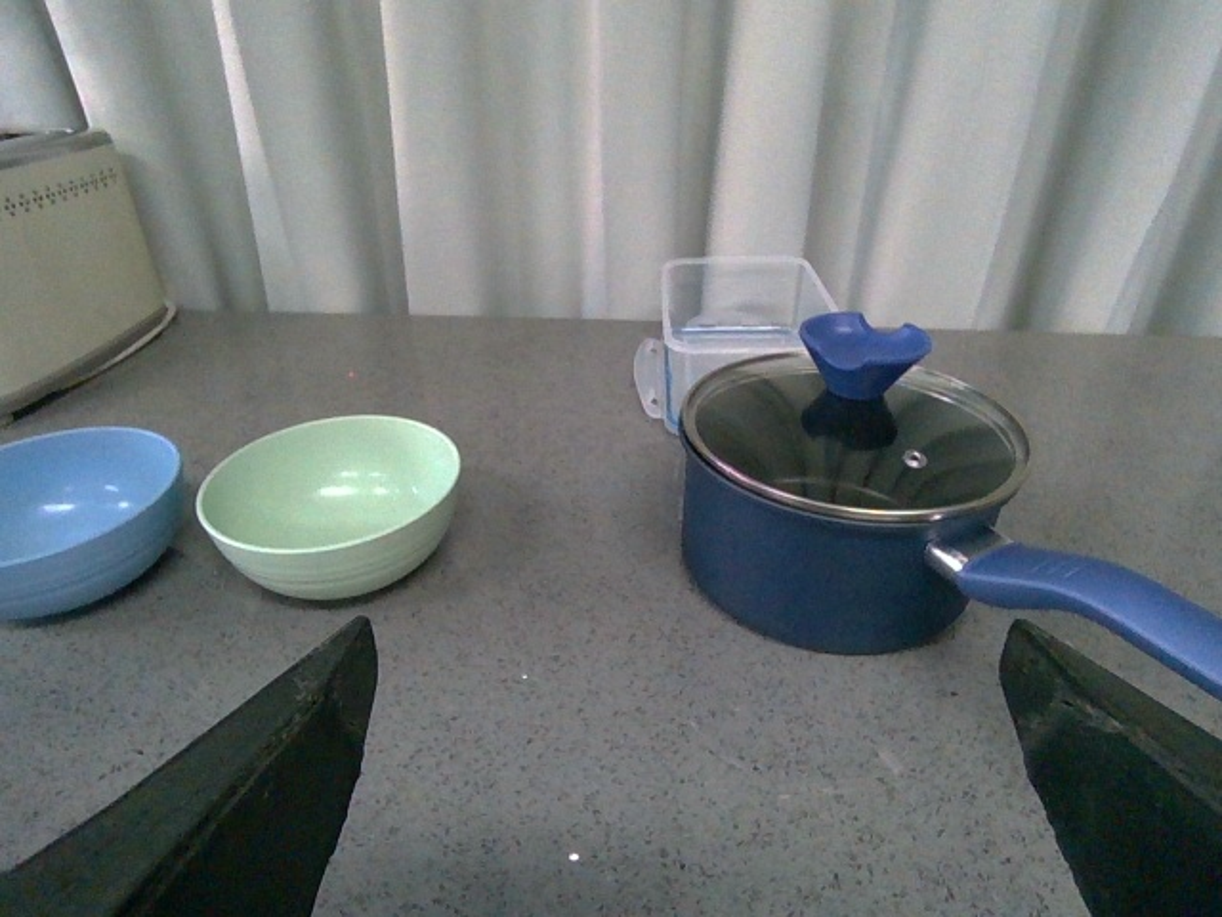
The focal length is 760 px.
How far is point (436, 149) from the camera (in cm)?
70.2
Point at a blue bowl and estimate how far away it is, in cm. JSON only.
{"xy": [90, 497], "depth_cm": 45.1}
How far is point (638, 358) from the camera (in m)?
0.662
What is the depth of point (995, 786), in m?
0.310
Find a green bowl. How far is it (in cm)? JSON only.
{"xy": [329, 507], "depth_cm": 45.9}
